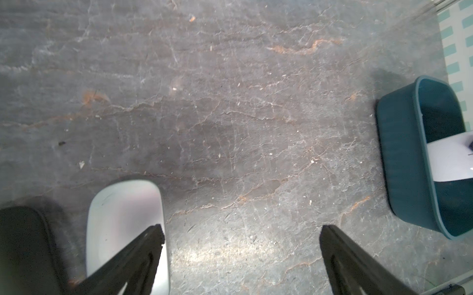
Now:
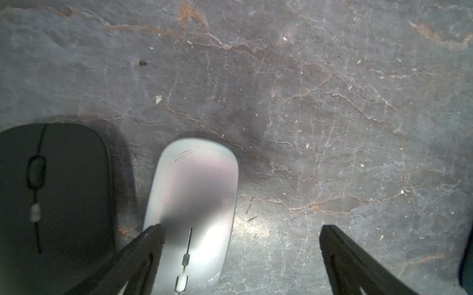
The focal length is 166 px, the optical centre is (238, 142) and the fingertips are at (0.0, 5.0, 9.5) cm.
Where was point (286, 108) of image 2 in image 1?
[192, 134]
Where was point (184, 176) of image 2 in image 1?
[113, 215]
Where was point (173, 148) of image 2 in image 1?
[99, 197]
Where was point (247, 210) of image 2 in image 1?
[185, 223]
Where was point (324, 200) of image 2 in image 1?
[248, 191]
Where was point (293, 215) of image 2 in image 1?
[226, 212]
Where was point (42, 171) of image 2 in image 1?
out of view
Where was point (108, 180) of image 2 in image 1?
[47, 242]
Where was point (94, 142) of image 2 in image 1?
[29, 216]
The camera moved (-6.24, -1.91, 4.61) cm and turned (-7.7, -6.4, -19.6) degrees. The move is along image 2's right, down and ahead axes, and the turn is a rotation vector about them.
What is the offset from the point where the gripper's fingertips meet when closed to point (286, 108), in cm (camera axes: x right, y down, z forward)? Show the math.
Match in image 1: (192, 134)
Lens distortion: small
Without the rotation = (192, 134) rotated by (7.7, 6.4, 19.6) degrees = (219, 100)
Parallax in x = 219 - 286 = -67 px
Pixels from centre = 219 - 238 = -19 px
Depth = (focal length × move right - pixels from centre × move ahead) / parallax = (166 × (-6.24) - (-19) × 4.61) / (-67) = (-1035.84 - (-87.59)) / (-67) = -948.25 / (-67) = 14.2 cm
Right of the camera = (x - centre x) × depth / focal length = (286 - 238) × 14.2 / 166 = 4.1 cm
Down from the camera = (y - centre y) × depth / focal length = (108 - 142) × 14.2 / 166 = -2.9 cm
Offset = (right, down, depth) - fingertips = (4.1, -2.9, 14.2) - (0.0, 5.0, 9.5) = (4.1, -7.9, 4.7) cm
Between the fingers? no
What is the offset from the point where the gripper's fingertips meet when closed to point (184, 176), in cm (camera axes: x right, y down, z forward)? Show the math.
Match in image 1: (113, 215)
Lens distortion: small
Without the rotation = (113, 215) rotated by (7.7, 6.4, 19.6) degrees = (131, 148)
Parallax in x = 131 - 184 = -53 px
Pixels from centre = 131 - 238 = -107 px
Depth = (focal length × move right - pixels from centre × move ahead) / parallax = (166 × (-6.24) - (-107) × 4.61) / (-53) = (-1035.84 - (-493.27)) / (-53) = -542.57 / (-53) = 10.2 cm
Right of the camera = (x - centre x) × depth / focal length = (184 - 238) × 10.2 / 166 = -3.3 cm
Down from the camera = (y - centre y) × depth / focal length = (176 - 142) × 10.2 / 166 = 2.1 cm
Offset = (right, down, depth) - fingertips = (-3.3, 2.1, 10.2) - (0.0, 5.0, 9.5) = (-3.3, -2.9, 0.7) cm
Between the fingers? no
